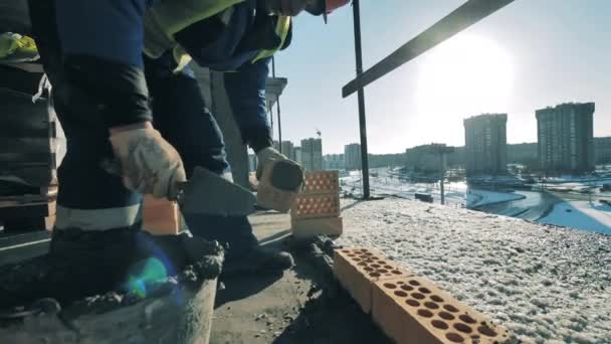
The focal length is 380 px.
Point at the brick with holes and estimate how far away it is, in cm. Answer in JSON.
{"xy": [363, 273], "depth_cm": 99.5}
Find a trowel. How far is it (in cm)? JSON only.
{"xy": [204, 192], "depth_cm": 66.6}
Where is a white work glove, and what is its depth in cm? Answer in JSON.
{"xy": [148, 162], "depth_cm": 62.5}
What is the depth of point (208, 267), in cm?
59.9
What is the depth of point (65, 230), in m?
0.696
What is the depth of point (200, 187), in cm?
66.3
